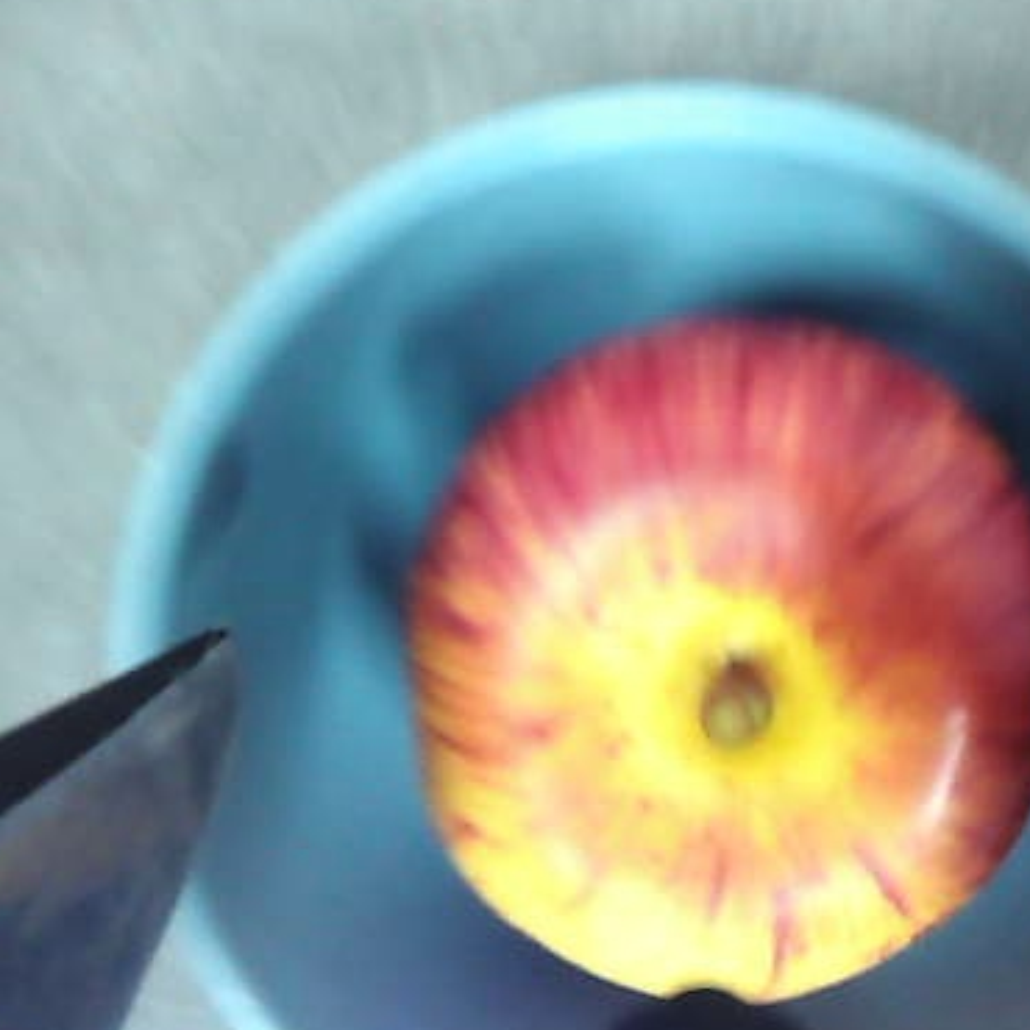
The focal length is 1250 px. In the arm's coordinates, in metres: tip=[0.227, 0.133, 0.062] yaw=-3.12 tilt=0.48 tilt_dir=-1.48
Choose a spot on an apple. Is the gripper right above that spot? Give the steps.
Apple: at (736, 655)
Spot straight below the gripper: (686, 664)
Offset right in the image ≈ 0.005 m
Offset up in the image ≈ 0.002 m
Image right, in the arm's axes = (cos(yaw), sin(yaw)) = (cos(-3.12), sin(-3.12)) = (-1.000, -0.022)
Image up, in the arm's axes = (-sin(yaw), cos(yaw)) = (0.022, -1.000)
Move = offset right * image right + offset up * image up = 0.005 * (-1.000, -0.022) + 0.002 * (0.022, -1.000) = (-0.005, -0.002) m
Goal = tip + move = (0.227, 0.133) + (-0.005, -0.002) = (0.222, 0.131) m
Length of the move = sqrt((-0.005)^2 + (-0.002)^2) = 0.005 m
Lined up (within 0.02 m)? 0.005 < 0.02, so yes
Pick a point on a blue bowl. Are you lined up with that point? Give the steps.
Blue bowl: at (304, 343)
Spot straight below the gripper: (686, 664)
Offset right in the image ≈ -0.044 m
Offset up in the image ≈ 0.035 m
Image right, in the arm's axes = (cos(yaw), sin(yaw)) = (cos(-3.12), sin(-3.12)) = (-1.000, -0.022)
Image up, in the arm's axes = (-sin(yaw), cos(yaw)) = (0.022, -1.000)
Move = offset right * image right + offset up * image up = -0.044 * (-1.000, -0.022) + 0.035 * (0.022, -1.000) = (0.045, -0.034) m
Goal = tip + move = (0.227, 0.133) + (0.045, -0.034) = (0.272, 0.099) m
Length of the move = sqrt(0.045^2 + (-0.034)^2) = 0.056 m
Lined up (within 0.02 m)? 0.056 >= 0.02, so no
